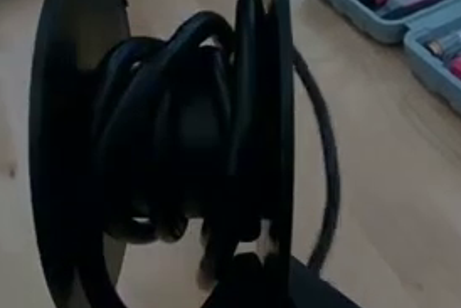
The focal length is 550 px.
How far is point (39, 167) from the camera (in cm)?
9.5
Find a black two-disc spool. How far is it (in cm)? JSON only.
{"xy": [79, 197], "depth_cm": 10.4}
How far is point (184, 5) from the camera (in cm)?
46.1
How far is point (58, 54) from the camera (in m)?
0.103
